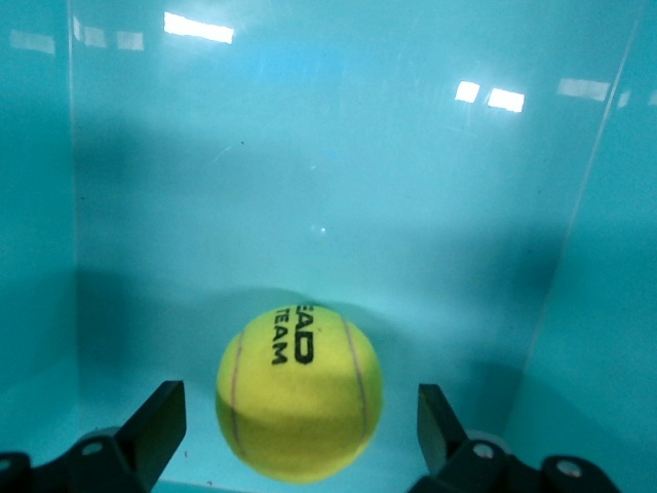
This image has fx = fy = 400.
Query: In the actual world, pixel <532, 384> is how far from pixel <181, 289> (cm)? Reply in plain English.
Result: Looks like 16.9 cm.
Query: Which one is farther, camera-wise: pixel <504, 350> or pixel <100, 87>? Reply in plain English.
Result: I think pixel <504, 350>.
Query: Pixel <532, 384> and pixel <313, 328>: which of them is farther from the lens? Reply in plain English.
Result: My answer is pixel <532, 384>.
Query: Determine whether pixel <39, 298> is positioned at a distance of less than 11 cm from the camera. Return a boolean.
Result: false
Query: What's the z-distance of pixel <181, 289> from the camera (cm)? Reply in plain English.
Result: Estimated at 18.5 cm.
Query: Along the viewing direction, how far away is pixel <529, 388> (cm)? Reply in plain English.
Result: I'd estimate 18.4 cm.
Query: How much is the distance from pixel <529, 388> to pixel <100, 87> (cm)? Reply in plain English.
Result: Straight line: 23.0 cm.
